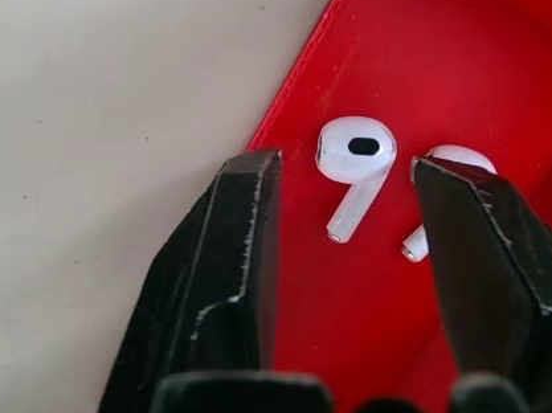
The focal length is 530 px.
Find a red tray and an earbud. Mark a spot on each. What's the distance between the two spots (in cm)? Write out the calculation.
Red tray: pixel (457, 36), depth ≈ 11.7 cm
Earbud: pixel (358, 148), depth ≈ 11.3 cm
Offset across the image ≈ 3.4 cm
Depth offset = 11.7 − 11.3 = 0.4 cm
Straight-line distance = √(offset across the image² + depth offset²) = √(3.4² + 0.4²) = 3.4 cm
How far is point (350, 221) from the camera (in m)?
0.121
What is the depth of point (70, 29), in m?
0.108
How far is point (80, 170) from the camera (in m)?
0.115
